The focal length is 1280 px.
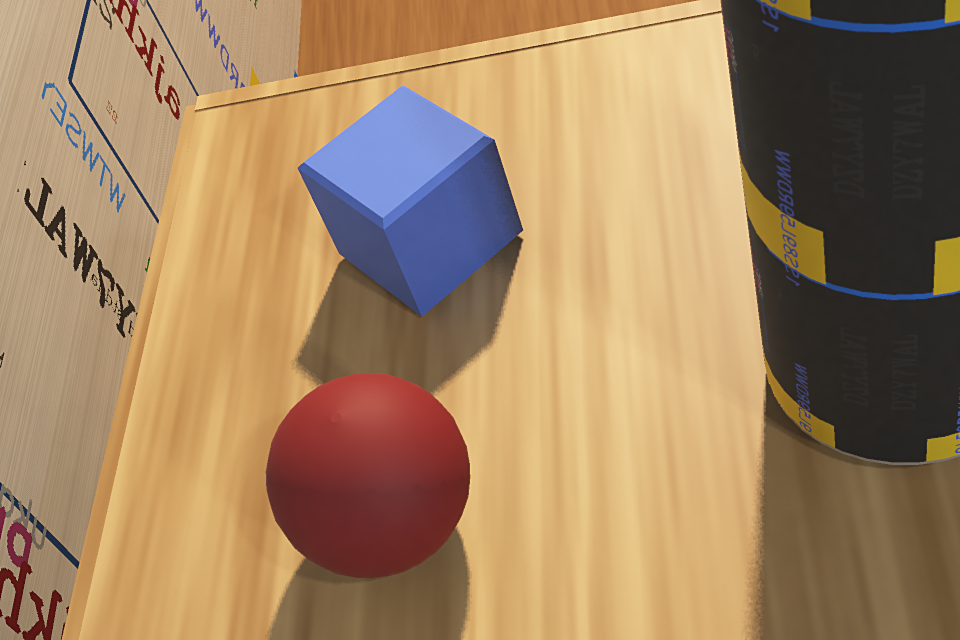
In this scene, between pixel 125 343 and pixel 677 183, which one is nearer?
pixel 677 183

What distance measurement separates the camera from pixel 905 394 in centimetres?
22.5

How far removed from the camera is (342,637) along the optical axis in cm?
25.3

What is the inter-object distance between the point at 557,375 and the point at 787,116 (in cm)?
10.6

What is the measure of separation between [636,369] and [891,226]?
92 mm

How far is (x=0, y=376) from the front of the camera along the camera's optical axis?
1.594 ft

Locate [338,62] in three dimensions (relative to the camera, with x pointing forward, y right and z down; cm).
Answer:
(101.1, -11.2, -20.3)

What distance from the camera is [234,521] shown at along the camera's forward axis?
27.7 cm

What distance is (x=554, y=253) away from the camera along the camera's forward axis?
0.995 feet

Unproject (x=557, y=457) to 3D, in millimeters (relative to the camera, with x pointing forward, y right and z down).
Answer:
(267, 16, 29)

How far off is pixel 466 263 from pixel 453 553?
0.07 metres

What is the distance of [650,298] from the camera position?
0.944ft

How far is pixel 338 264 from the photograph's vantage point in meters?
0.32

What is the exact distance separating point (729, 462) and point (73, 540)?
34.1 cm

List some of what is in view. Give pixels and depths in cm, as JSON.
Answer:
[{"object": "ball", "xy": [368, 475], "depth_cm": 23.2}]

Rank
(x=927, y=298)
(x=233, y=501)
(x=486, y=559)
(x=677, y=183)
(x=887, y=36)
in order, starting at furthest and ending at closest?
(x=677, y=183) > (x=233, y=501) > (x=486, y=559) > (x=927, y=298) > (x=887, y=36)

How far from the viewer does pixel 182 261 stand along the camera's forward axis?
0.33m

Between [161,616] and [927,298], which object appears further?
[161,616]
